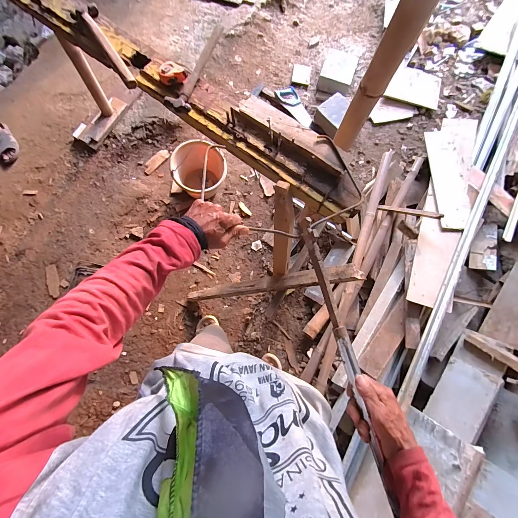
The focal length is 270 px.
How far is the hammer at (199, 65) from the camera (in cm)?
72.6
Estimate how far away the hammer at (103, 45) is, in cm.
74.5
